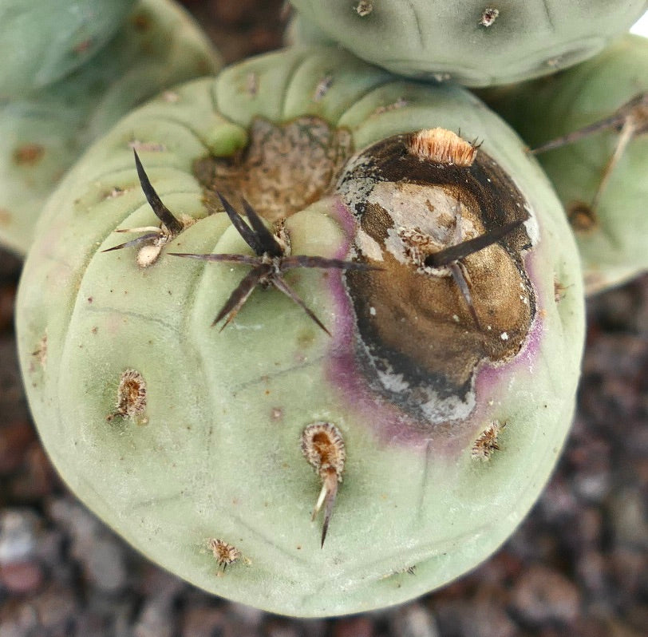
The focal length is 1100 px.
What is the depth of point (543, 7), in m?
0.079
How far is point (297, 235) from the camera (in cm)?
7.6
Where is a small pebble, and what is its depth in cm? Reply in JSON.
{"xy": [544, 596], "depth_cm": 12.9}
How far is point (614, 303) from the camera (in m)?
0.152
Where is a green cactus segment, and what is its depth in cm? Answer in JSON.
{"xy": [273, 365], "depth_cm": 7.2}
